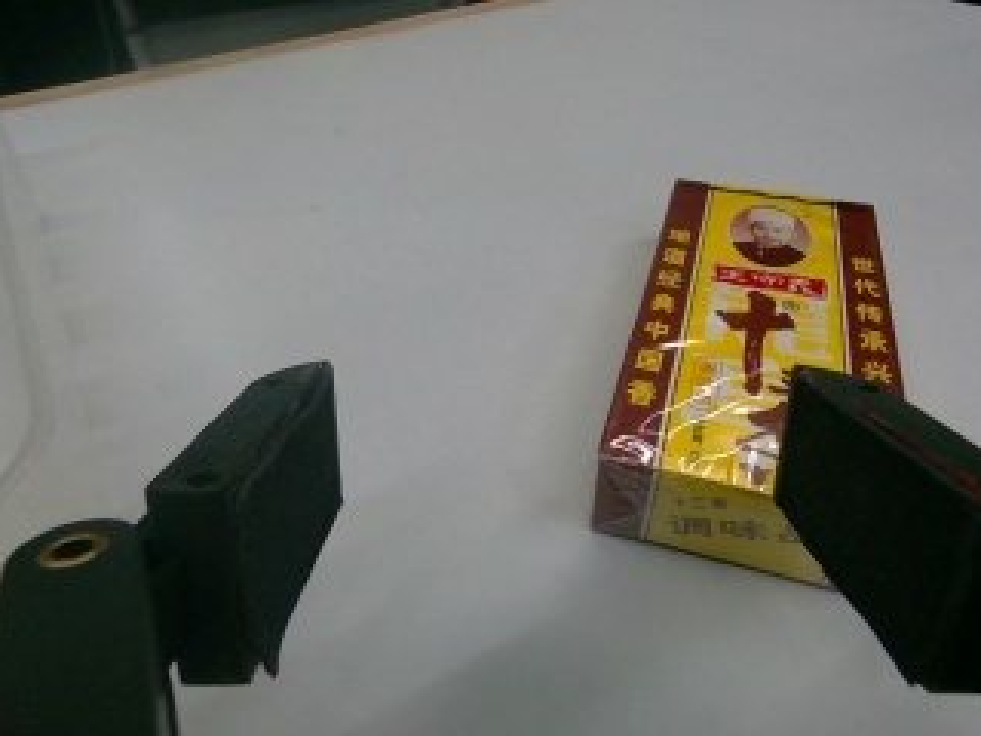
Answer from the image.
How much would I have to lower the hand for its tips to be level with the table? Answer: about 4.0 cm
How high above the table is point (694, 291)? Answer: about 2.4 cm
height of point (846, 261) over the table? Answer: about 2.3 cm
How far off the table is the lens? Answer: about 12.3 cm
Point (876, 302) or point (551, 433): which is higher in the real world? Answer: point (876, 302)
